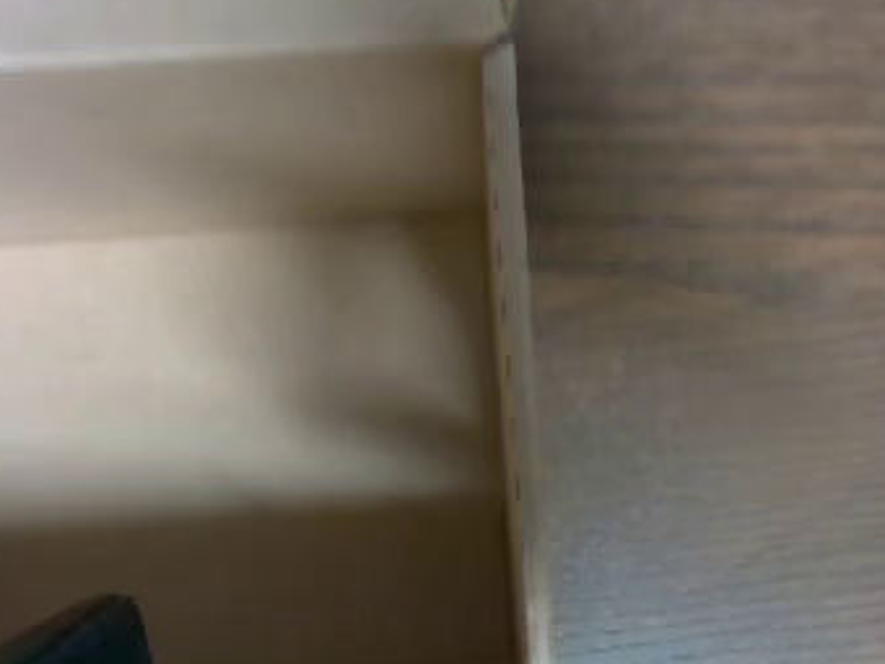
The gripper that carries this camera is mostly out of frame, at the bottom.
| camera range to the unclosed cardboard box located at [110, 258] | 248 millimetres. |
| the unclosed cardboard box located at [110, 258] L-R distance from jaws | 123 millimetres to the left. |
